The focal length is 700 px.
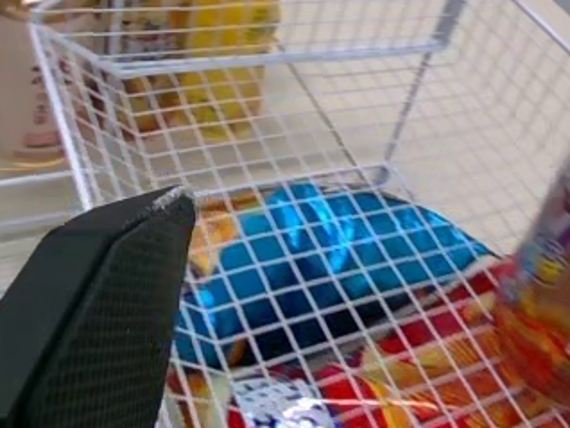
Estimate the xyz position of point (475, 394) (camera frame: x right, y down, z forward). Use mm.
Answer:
(87, 83, 321)

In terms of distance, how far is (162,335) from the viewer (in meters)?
0.09

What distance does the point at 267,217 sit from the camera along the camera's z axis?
1.130ft

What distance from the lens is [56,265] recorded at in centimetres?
7.4

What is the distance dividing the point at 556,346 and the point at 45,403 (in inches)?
8.75

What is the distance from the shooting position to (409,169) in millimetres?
531

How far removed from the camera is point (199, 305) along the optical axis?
0.32 meters

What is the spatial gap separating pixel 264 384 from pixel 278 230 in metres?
0.07

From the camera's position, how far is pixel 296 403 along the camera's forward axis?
1.008ft

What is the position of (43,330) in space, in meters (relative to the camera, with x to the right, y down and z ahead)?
(-0.021, 0.010, 0.066)

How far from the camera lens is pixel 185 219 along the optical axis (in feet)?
0.34

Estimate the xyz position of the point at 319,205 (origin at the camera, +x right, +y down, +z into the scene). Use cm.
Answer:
(1.8, -0.5, 36.1)

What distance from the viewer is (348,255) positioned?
0.36 m

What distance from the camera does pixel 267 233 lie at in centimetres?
34.0
